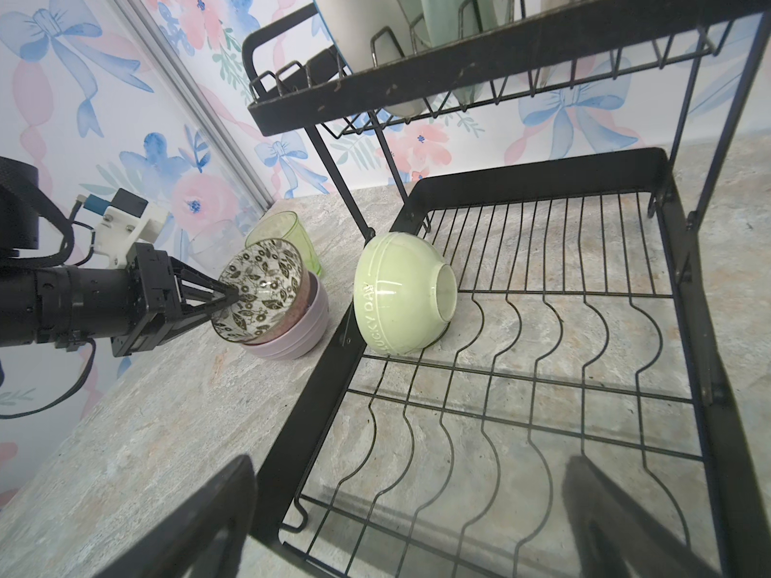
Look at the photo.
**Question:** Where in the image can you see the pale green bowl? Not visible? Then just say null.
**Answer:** (397, 300)

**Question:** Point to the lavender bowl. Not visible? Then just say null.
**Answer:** (293, 325)

